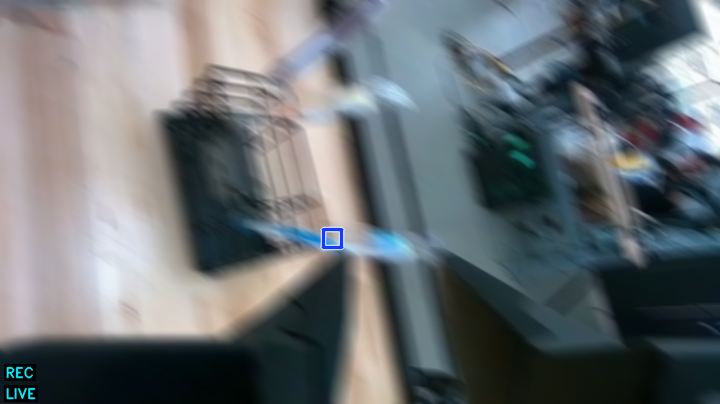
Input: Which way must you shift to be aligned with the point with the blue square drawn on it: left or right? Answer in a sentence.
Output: From the hand's current position, the point with the blue square drawn on it is to the left.
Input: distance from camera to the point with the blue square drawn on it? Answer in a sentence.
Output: The distance between the camera and the point with the blue square drawn on it comes out to 0.30 metres.
